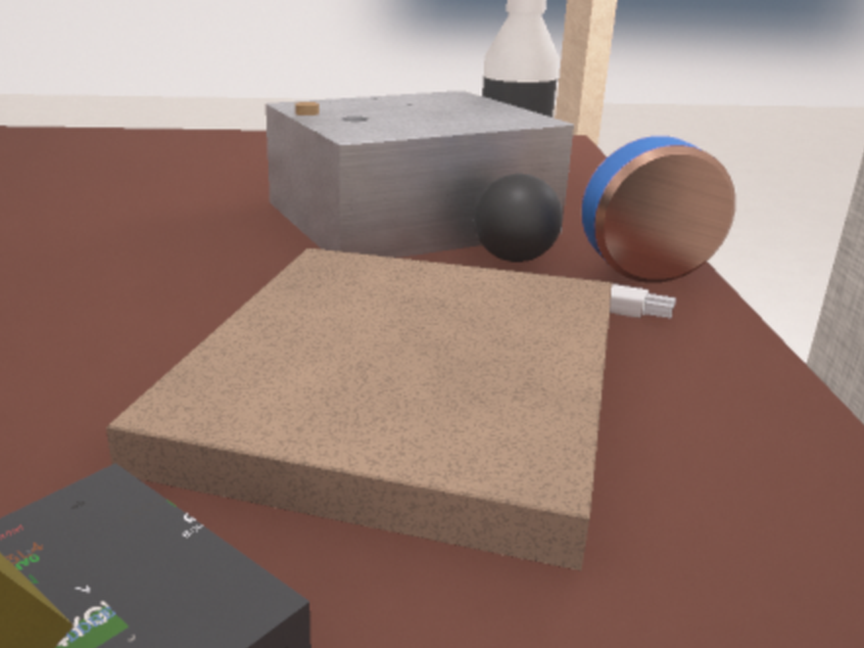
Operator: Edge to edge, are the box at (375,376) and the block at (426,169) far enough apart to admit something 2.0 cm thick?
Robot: Yes
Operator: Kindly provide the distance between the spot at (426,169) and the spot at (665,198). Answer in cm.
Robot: 14.6
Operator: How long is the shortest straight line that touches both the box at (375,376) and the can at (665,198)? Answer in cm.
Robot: 5.0
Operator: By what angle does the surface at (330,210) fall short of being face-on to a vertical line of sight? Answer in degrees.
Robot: 90
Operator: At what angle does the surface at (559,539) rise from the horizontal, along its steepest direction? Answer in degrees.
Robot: 90
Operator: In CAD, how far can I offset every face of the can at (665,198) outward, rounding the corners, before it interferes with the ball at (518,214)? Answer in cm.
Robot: 1.2
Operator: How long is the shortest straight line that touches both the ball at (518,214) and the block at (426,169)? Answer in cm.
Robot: 0.5
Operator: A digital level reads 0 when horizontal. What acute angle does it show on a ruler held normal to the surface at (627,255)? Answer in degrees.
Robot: 1
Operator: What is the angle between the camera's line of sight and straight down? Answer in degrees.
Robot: 65
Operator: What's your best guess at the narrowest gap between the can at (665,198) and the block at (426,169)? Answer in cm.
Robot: 5.9
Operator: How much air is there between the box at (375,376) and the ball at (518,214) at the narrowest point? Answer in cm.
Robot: 5.2
